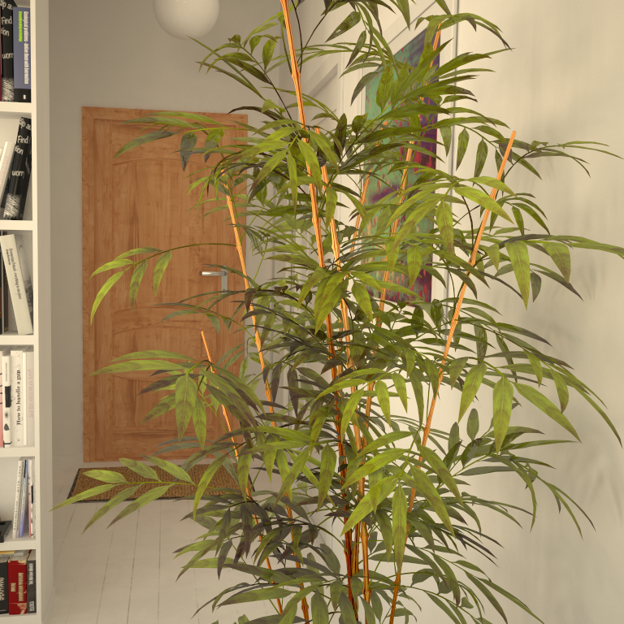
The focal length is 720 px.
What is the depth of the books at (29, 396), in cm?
239.0
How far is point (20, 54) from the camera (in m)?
2.260
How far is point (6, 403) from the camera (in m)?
2.349
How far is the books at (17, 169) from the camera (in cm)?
231.3
